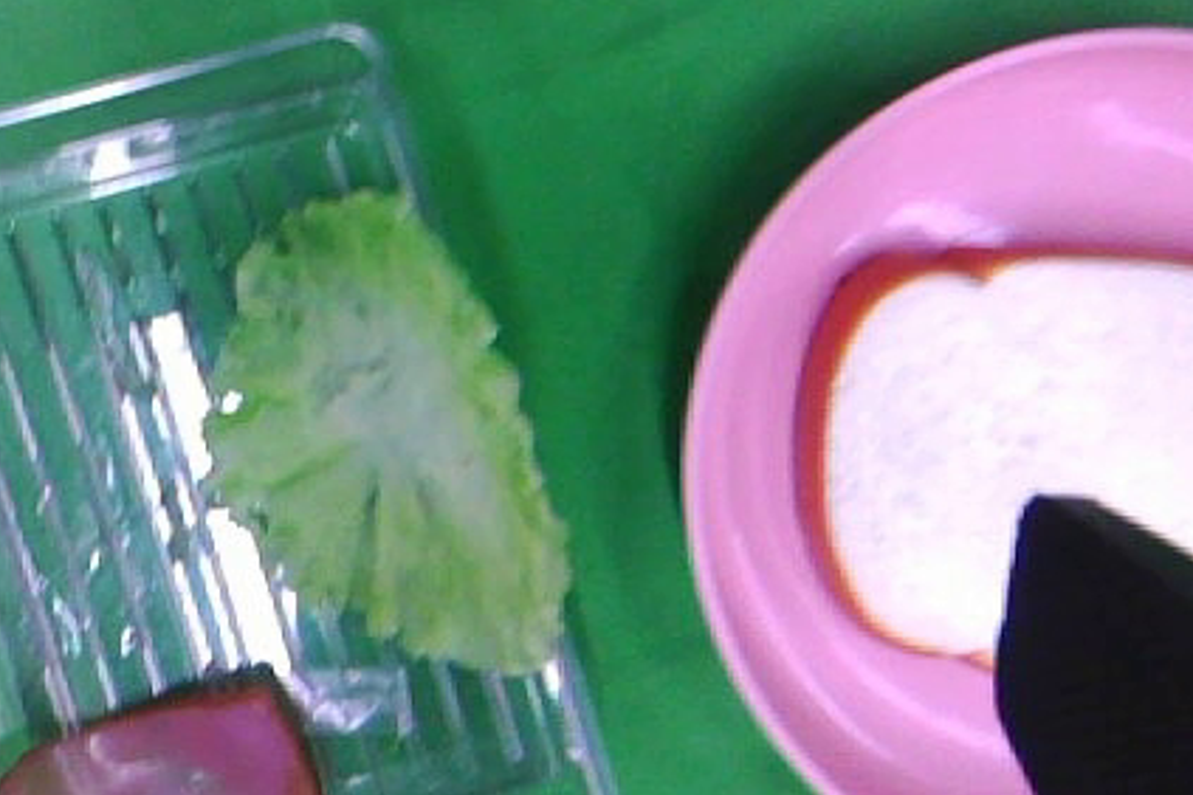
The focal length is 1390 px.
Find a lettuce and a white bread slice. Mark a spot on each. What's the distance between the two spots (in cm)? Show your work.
Lettuce: pixel (368, 427), depth ≈ 32.9 cm
White bread slice: pixel (1174, 396), depth ≈ 32.0 cm
Gap across the image ≈ 18.5 cm
Depth gap = 32.9 − 32.0 = 0.9 cm
Total distance = √(gap across the image² + depth gap²) = √(18.5² + 0.9²) = 18.5 cm
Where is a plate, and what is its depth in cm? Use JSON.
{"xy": [1163, 142], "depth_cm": 33.2}
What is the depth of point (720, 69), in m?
0.339
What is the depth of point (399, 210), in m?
0.292
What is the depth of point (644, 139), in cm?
33.8
